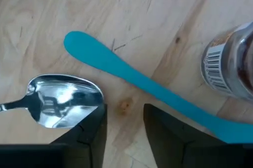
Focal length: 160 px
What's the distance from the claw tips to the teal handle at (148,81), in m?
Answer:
around 0.025 meters
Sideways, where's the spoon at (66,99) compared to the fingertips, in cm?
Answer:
4.1 centimeters to the left
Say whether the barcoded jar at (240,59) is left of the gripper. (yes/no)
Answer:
no
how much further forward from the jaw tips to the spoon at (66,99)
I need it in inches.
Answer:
around 0.3 inches
